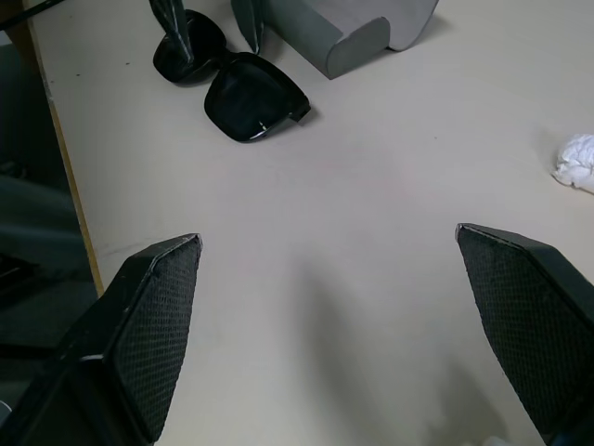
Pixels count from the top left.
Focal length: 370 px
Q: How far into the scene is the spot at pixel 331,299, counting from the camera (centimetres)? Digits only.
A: 17.5
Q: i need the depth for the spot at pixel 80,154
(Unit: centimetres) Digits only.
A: 23.3
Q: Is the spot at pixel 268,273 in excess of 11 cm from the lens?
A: yes
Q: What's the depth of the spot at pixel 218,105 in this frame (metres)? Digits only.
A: 0.240
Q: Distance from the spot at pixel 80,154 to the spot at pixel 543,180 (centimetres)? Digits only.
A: 28.5
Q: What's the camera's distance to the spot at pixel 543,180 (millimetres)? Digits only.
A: 215
